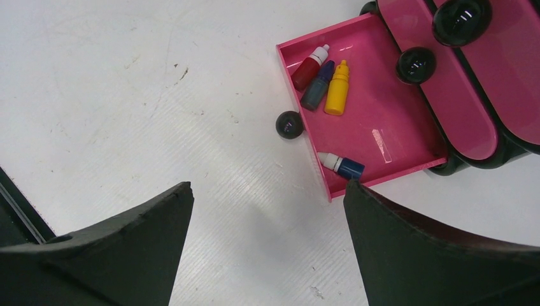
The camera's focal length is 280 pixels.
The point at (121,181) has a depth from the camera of 315 millimeters.
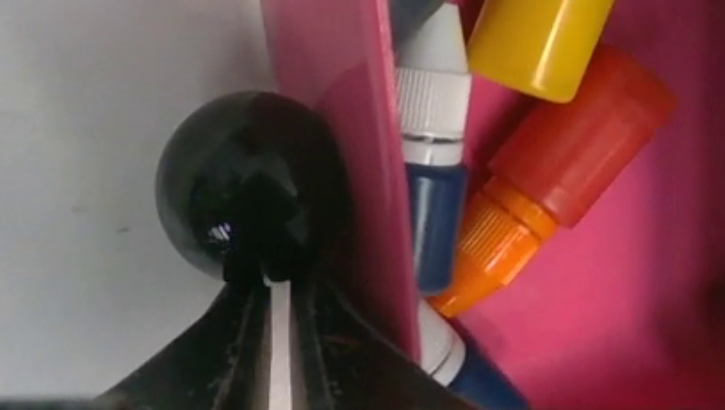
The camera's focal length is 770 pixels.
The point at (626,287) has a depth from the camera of 186 millimeters.
